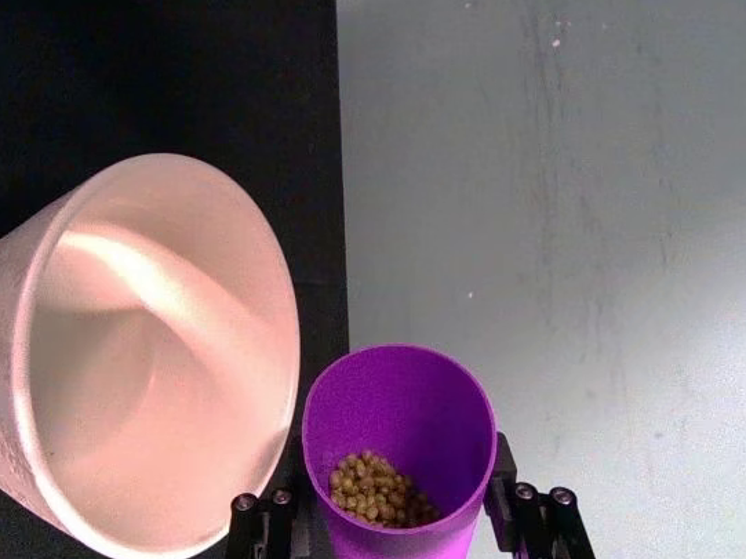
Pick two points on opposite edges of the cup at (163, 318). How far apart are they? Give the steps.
Physical size ~ 12.7 cm
Endpoints: (13, 498), (256, 207)
Size in the image = sqrt((256 - 13)**2 + (498 - 207)**2) = 379 px
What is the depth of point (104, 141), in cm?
25.5
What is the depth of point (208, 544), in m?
0.18
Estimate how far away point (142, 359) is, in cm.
24.7
